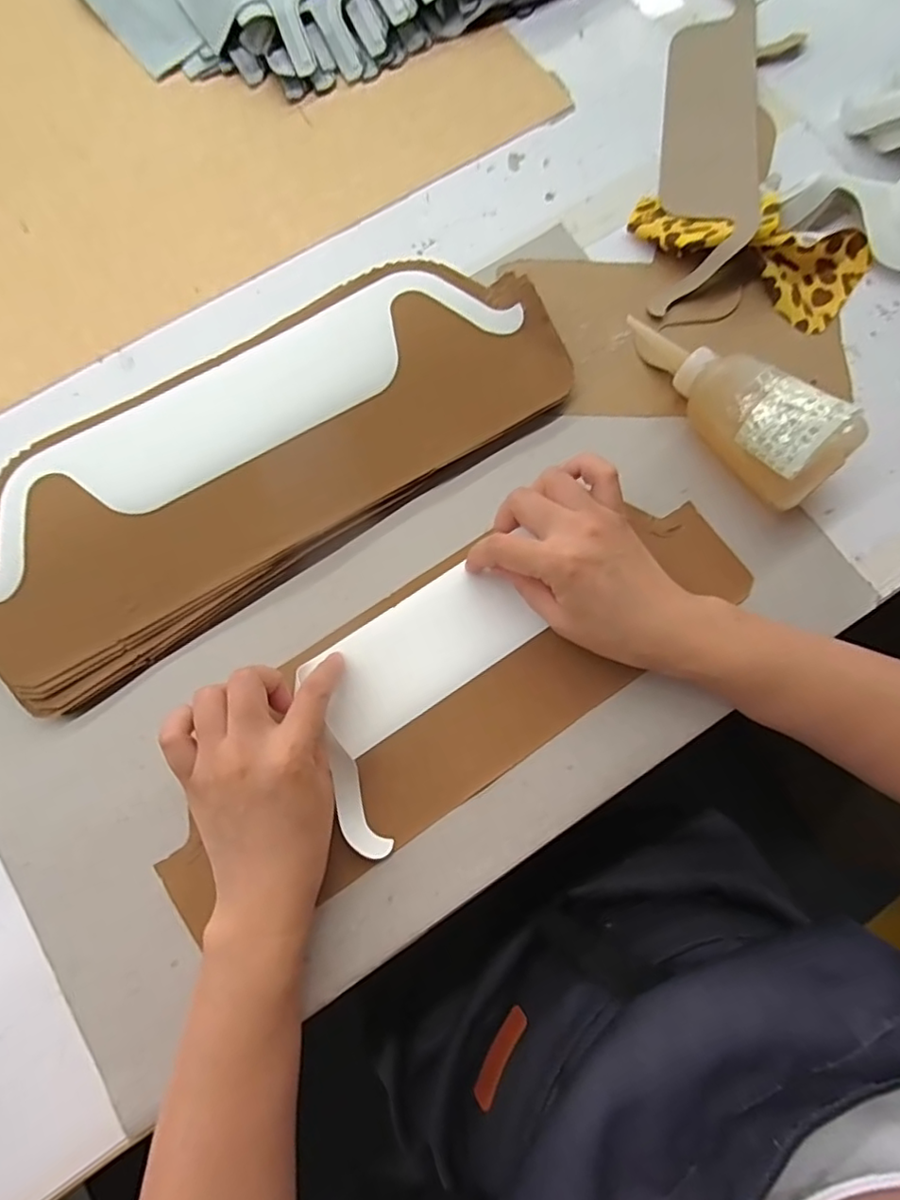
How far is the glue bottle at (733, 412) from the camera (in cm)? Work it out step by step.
Edges: (627, 324), (866, 437)
True size: about 17.5 cm
Apparent size = sqrt((866 - 627)^2 + (437 - 324)^2) = 264 px
Focal length: about 580 px
Depth = focal length * true size / apparent size = 580 * 17.5 / 264 = 38.4 cm
